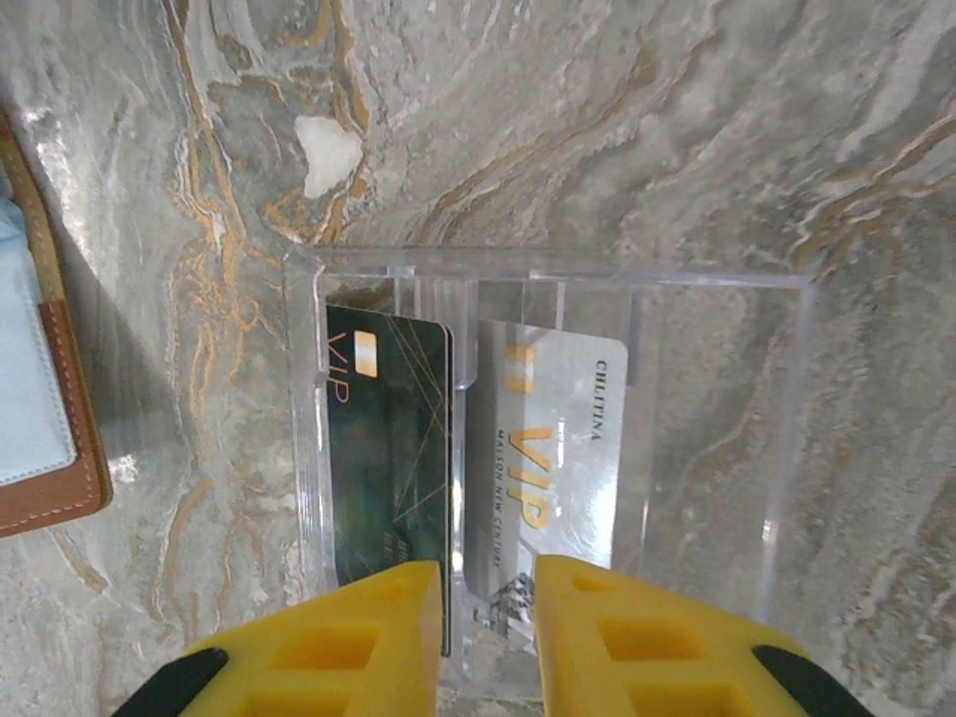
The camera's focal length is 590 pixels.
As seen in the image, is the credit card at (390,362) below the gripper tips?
no
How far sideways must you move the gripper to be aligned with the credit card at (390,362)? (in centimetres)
left: 2.2 centimetres
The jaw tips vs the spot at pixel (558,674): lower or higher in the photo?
higher
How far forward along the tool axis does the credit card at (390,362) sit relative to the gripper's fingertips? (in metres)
0.057 metres
